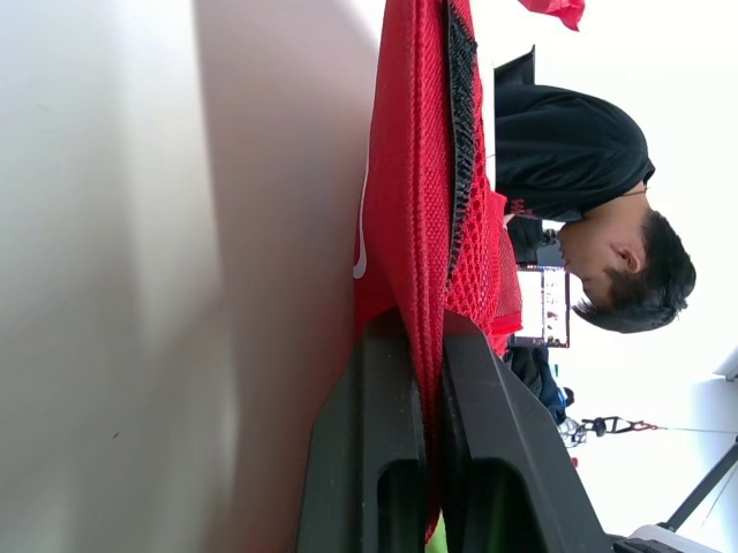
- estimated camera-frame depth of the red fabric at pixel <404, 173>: 7.1 cm
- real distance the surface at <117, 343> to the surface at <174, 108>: 4.4 cm
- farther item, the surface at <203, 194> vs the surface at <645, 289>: the surface at <645, 289>
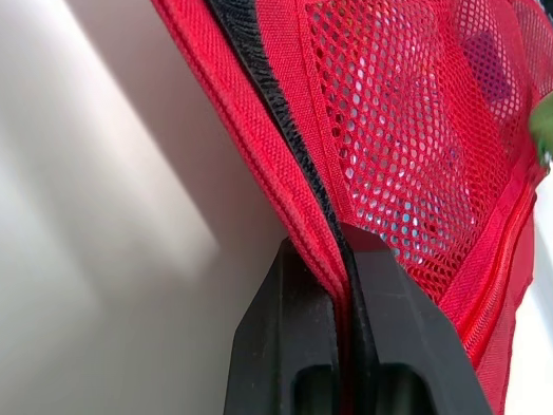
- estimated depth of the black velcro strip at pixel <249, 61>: 7.4 cm
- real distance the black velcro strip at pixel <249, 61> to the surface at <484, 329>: 10.8 cm
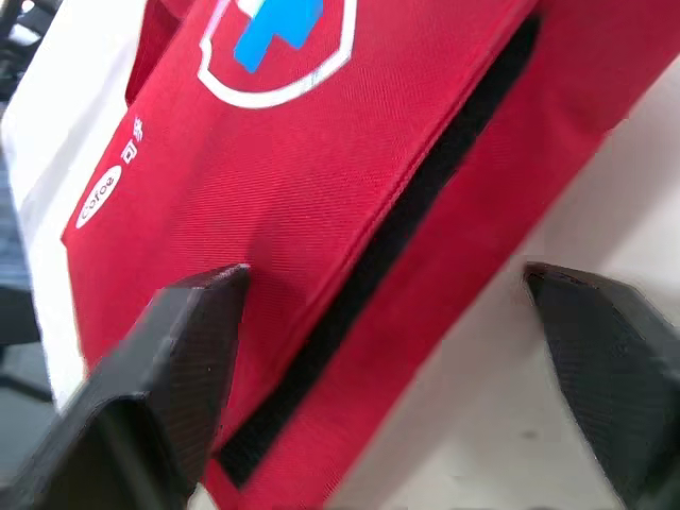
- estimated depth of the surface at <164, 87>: 14.6 cm
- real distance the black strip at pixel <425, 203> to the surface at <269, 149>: 4.3 cm
